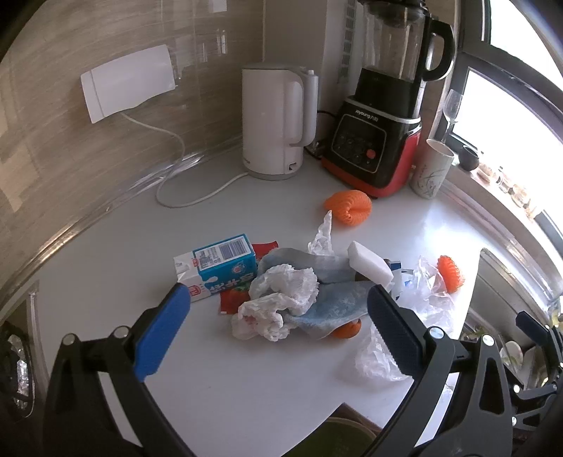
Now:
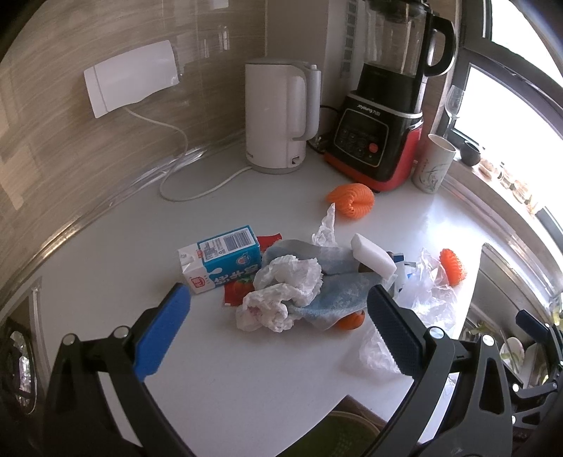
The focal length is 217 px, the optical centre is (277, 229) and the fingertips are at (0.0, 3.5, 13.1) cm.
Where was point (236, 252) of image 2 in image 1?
[231, 261]
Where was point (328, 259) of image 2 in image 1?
[324, 268]
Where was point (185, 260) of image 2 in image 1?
[181, 268]
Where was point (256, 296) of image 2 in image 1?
[251, 305]
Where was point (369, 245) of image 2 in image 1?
[366, 254]
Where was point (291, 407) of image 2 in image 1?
[288, 414]
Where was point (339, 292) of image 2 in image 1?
[335, 301]
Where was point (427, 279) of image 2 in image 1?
[424, 287]
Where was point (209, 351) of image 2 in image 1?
[205, 358]
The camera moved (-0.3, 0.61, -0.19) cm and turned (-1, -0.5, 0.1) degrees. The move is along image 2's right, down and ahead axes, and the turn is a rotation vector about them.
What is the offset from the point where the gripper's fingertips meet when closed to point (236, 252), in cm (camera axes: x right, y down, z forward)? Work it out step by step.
Match in image 1: (231, 261)
Lens distortion: small
Corrected for the turn = (231, 261) rotated by (1, 0.5, -0.1) degrees = (233, 257)
Parallax in y = 257 - 252 = 5 px, too small to triangulate
Depth: about 26.6 cm
Right of the camera = (x - centre x) * depth / focal length = (236 - 277) * 26.6 / 217 = -5.0 cm
Down from the camera = (y - centre y) * depth / focal length = (252 - 229) * 26.6 / 217 = 2.8 cm
From the fingertips = (right, down, depth) - fingertips = (-5.0, 2.8, 26.6) - (0.0, 3.5, 13.1) = (-5.0, -0.7, 13.5) cm
Between the fingers? no
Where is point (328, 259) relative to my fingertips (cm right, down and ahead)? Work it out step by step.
Match in image 1: (324, 268)
Lens distortion: small
Corrected for the turn = (324, 268) rotated by (1, 0.5, -0.1) degrees = (326, 264)
Parallax in y = 264 - 259 = 5 px, too small to triangulate
Depth: about 27.0 cm
Right of the camera: about 6.5 cm
Down from the camera: about 3.8 cm
From the fingertips = (right, down, depth) - fingertips = (6.5, 3.8, 27.0) - (0.0, 3.5, 13.1) = (6.5, 0.3, 13.9) cm
Between the fingers? no
